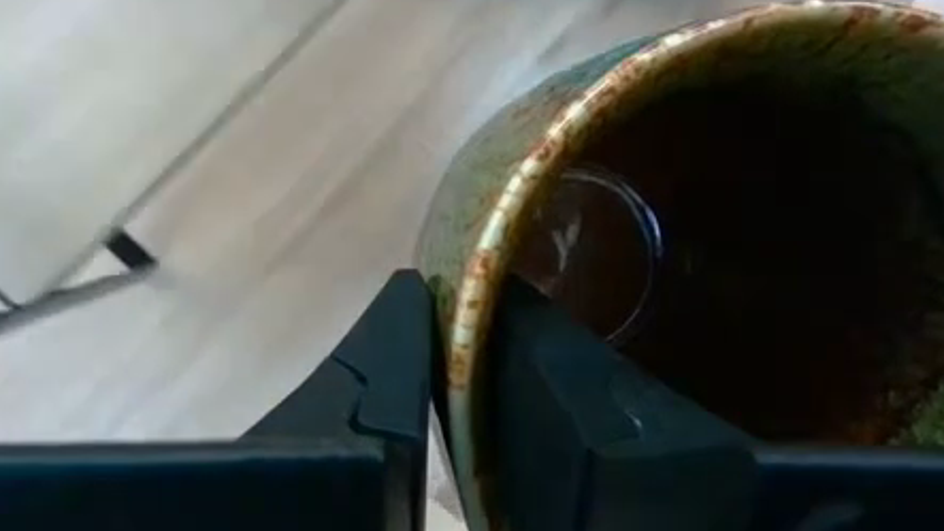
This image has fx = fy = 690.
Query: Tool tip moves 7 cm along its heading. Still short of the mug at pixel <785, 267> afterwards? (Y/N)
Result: N.
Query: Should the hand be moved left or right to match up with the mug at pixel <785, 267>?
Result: From what I can see, right.
